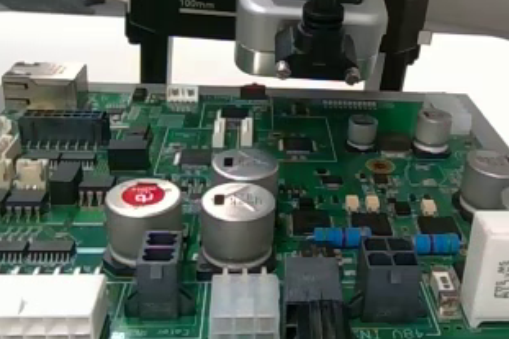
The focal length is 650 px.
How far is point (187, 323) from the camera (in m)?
0.141
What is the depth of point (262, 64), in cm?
17.7
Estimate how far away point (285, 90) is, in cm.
26.2
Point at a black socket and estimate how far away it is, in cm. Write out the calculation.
Pixel: (310, 284)
Opposite edges: (283, 281), (339, 277)
Size in pixels = sqrt((339 - 283)**2 + (281 - 277)**2) = 56 px
Actual size ~ 1.2 cm
Distance from the camera = focal length * actual size / size in pixels = 650 * 1.2 / 56 = 13.9 cm
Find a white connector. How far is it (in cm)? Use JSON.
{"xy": [33, 315], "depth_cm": 12.6}
